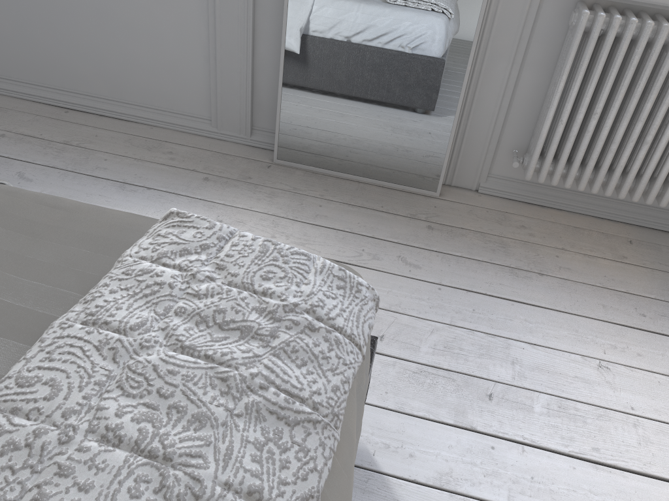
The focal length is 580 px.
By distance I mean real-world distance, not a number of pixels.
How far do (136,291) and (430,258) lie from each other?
4.16 feet

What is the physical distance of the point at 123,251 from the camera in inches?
37.1

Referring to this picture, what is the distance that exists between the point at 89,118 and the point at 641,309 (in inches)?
87.8

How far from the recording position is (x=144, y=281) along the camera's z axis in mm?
804

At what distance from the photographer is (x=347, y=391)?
0.75 metres

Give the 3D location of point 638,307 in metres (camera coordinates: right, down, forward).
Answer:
(0.96, 0.19, 1.82)

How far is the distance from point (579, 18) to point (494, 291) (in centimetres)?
88

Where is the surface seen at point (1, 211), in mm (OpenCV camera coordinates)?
(-573, -65, 997)

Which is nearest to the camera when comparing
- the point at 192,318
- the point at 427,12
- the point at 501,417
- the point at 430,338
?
the point at 192,318

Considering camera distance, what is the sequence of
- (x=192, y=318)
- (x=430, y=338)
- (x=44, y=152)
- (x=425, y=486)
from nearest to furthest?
1. (x=192, y=318)
2. (x=425, y=486)
3. (x=430, y=338)
4. (x=44, y=152)

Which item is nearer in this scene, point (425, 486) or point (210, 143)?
point (425, 486)

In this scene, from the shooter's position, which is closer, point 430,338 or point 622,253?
point 430,338

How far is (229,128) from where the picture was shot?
2400 millimetres

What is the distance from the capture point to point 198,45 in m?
2.25

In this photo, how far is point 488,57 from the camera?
200 centimetres

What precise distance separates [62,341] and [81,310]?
0.20ft

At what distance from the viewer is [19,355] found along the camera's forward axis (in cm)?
74

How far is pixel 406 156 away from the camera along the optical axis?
218cm

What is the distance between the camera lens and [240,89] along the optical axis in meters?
2.29

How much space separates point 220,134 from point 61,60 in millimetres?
731

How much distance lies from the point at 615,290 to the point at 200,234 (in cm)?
150

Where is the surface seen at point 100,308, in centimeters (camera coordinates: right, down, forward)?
(-30, 8, 75)

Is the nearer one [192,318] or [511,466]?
[192,318]
